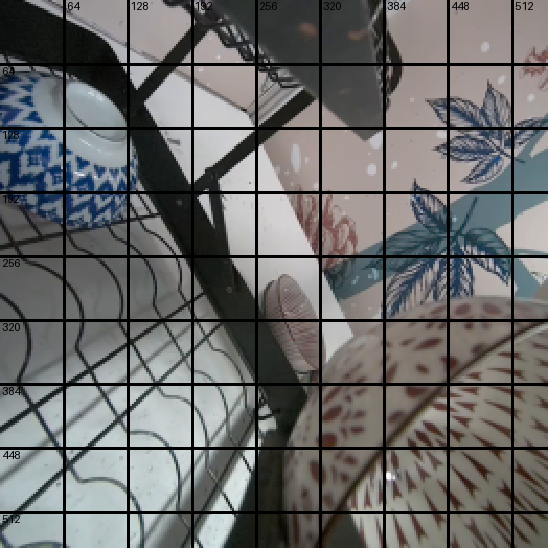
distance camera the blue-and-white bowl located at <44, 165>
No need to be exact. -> 0.20 m
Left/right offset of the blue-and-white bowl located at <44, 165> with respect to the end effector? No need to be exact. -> 0.16 m to the left
